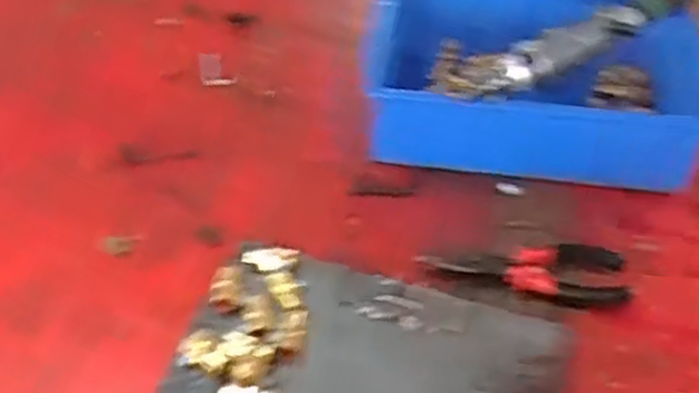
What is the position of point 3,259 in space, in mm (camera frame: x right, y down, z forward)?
(-275, 50, 666)

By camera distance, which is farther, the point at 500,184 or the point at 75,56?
the point at 75,56

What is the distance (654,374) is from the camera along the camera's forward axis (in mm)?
587

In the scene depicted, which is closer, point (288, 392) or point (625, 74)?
point (288, 392)

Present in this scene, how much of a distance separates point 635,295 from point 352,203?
0.236 meters

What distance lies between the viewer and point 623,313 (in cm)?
61.7

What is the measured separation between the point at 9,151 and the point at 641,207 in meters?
0.576

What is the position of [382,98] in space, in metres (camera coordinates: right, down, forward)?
(0.027, -0.080, 0.681)

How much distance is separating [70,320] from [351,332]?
206mm

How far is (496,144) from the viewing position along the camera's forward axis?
702 millimetres

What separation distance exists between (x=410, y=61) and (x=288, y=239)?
0.259 m

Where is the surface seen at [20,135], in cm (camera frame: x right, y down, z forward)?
(-31.3, -5.8, 79.7)

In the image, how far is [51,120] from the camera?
795mm

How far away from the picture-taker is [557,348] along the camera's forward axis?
1.917ft

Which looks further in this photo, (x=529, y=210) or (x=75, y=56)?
(x=75, y=56)

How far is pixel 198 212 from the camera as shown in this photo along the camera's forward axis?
0.689 m

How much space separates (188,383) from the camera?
0.553 metres

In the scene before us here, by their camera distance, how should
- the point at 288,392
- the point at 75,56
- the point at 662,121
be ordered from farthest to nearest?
the point at 75,56, the point at 662,121, the point at 288,392

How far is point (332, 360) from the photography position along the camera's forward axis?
1.856 ft

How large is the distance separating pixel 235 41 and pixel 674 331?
499mm

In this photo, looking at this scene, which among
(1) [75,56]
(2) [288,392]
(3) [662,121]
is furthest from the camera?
(1) [75,56]

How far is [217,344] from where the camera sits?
56.2 cm

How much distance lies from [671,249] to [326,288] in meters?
0.291
